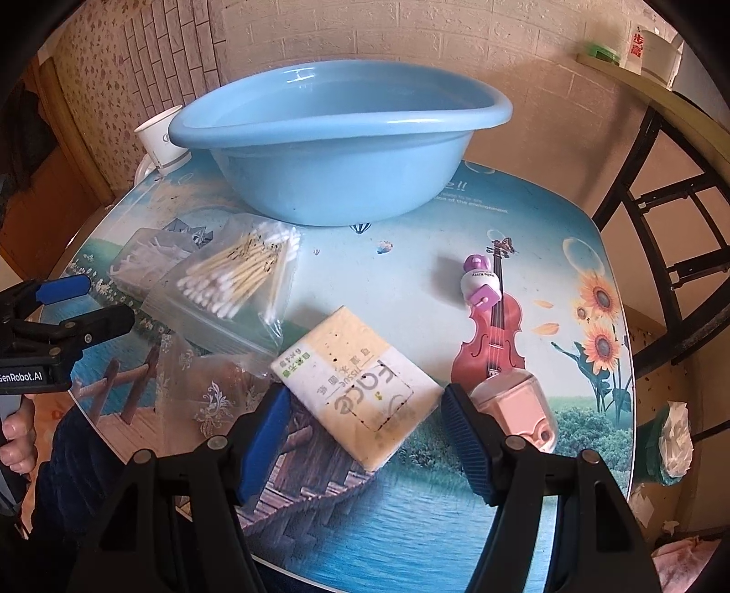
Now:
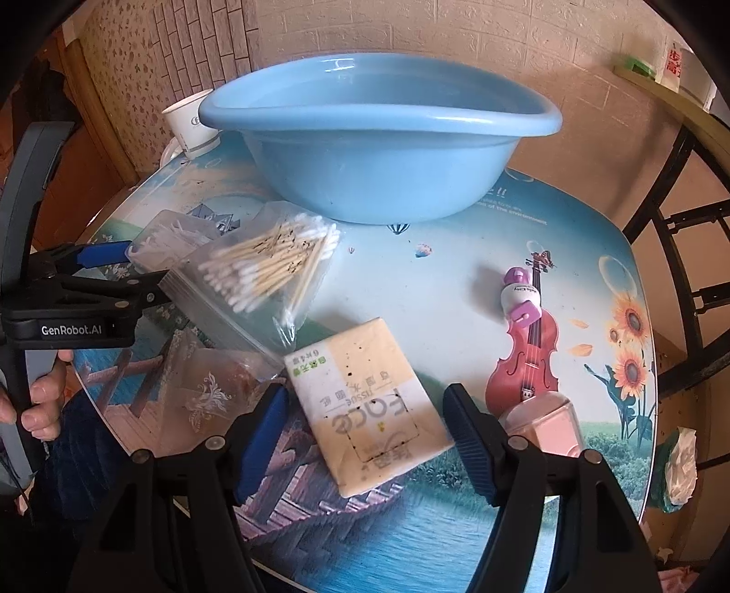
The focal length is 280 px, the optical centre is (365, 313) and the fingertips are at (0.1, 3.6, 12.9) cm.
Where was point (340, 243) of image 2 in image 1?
[301, 244]
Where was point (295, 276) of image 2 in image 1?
[268, 278]
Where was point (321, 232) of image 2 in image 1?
[284, 236]
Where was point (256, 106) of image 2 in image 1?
[222, 125]
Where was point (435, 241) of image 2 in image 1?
[395, 237]
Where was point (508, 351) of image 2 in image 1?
[472, 335]
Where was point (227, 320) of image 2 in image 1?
[214, 326]
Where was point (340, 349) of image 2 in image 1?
[318, 342]
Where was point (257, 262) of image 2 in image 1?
[232, 269]
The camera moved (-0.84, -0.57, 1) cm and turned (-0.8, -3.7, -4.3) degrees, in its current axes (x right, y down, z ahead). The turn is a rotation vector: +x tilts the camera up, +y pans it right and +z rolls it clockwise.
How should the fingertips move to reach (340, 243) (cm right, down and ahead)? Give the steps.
In image 1: (301, 244)
Lens distortion: too large to triangulate
Estimated depth ≈ 17.5 cm
Right of the camera = (x − centre x) × depth ÷ focal length = (340 − 365) × 17.5 ÷ 280 = -1.6 cm
Down from the camera = (y − centre y) × depth ÷ focal length = (243 − 313) × 17.5 ÷ 280 = -4.4 cm
Offset = (right, down, depth) − fingertips = (-1.6, -4.4, 17.5) − (0.1, 3.6, 12.9) = (-1.7, -8.0, 4.6) cm
Between the fingers? no
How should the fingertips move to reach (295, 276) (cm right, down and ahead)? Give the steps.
In image 1: (268, 278)
Lens distortion: small
Corrected for the turn = (268, 278) rotated by (0.8, 3.7, 4.3) degrees = (291, 268)
Parallax in y = 268 − 276 = -8 px, too small to triangulate
Estimated depth ≈ 13.9 cm
Right of the camera = (x − centre x) × depth ÷ focal length = (295 − 365) × 13.9 ÷ 280 = -3.5 cm
Down from the camera = (y − centre y) × depth ÷ focal length = (276 − 313) × 13.9 ÷ 280 = -1.8 cm
Offset = (right, down, depth) − fingertips = (-3.5, -1.8, 13.9) − (0.1, 3.6, 12.9) = (-3.6, -5.4, 1.0) cm
Between the fingers? no
